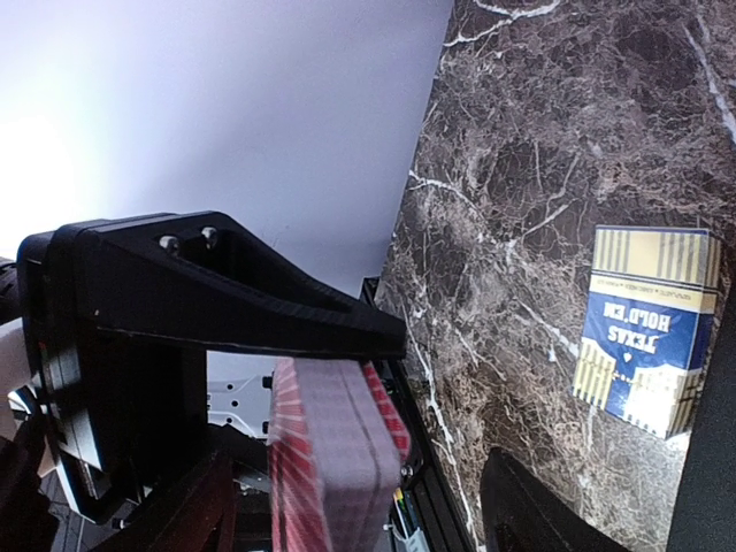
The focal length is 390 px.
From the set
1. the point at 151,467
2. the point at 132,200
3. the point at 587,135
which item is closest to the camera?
the point at 151,467

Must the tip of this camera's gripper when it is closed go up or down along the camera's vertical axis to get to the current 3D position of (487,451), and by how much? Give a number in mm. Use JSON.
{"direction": "down", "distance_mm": 84}

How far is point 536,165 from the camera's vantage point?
24.9 cm

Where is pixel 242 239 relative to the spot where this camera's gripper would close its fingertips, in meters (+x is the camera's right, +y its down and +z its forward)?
(-0.037, -0.064, 0.027)

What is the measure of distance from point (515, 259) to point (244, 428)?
0.29 metres

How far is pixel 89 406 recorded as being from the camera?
8.2 cm

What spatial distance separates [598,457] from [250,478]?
7.15 inches

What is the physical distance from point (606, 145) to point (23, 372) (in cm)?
27.9

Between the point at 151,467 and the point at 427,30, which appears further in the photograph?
the point at 427,30

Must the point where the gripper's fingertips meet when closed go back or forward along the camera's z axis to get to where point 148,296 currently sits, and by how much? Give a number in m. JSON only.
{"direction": "back", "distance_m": 0.017}

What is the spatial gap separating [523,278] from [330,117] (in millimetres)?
321

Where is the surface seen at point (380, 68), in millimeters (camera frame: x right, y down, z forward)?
(28, -256, 439)

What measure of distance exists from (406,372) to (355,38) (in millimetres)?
397

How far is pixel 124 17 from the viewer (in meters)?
0.34

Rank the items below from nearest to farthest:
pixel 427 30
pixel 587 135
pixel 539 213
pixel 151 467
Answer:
1. pixel 151 467
2. pixel 587 135
3. pixel 539 213
4. pixel 427 30

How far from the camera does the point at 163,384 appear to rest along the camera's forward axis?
118 millimetres

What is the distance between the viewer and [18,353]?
0.08m

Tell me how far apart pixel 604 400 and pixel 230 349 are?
17.3 cm

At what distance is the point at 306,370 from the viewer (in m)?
0.08

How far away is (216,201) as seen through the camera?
1.619 feet

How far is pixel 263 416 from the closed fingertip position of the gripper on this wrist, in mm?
301

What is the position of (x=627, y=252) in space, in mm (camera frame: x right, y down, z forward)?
(127, -11, 156)

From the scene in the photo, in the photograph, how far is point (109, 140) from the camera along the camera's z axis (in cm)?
41.5

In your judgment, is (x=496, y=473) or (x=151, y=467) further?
(x=151, y=467)

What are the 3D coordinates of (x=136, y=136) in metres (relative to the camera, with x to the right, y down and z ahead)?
(-0.278, -0.177, 0.421)

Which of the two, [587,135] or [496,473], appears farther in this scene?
[587,135]

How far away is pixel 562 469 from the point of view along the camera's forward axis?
19.9cm
